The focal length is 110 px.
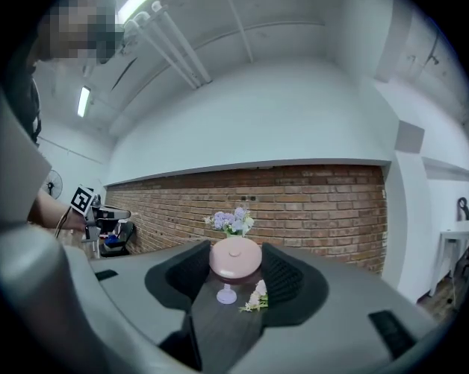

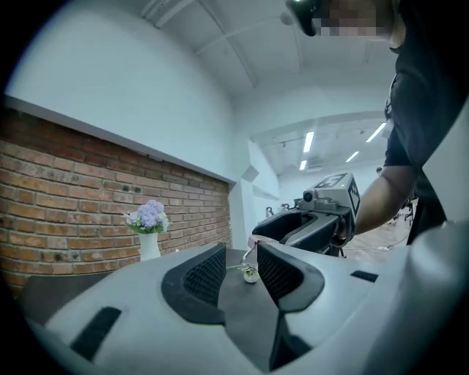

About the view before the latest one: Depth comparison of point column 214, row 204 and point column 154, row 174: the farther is point column 154, row 174.
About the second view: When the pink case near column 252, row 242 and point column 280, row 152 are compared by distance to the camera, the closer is the pink case near column 252, row 242.
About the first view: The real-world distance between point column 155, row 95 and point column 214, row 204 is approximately 2.508 m.
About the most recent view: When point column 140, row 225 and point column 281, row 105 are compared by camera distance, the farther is point column 281, row 105.
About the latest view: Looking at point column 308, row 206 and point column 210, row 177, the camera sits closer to point column 308, row 206.
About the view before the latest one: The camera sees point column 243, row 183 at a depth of 0.845 m.
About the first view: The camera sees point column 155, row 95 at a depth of 1.599 m.
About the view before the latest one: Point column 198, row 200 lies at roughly 0.955 m from the camera.
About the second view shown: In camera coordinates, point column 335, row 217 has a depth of 0.118 m.
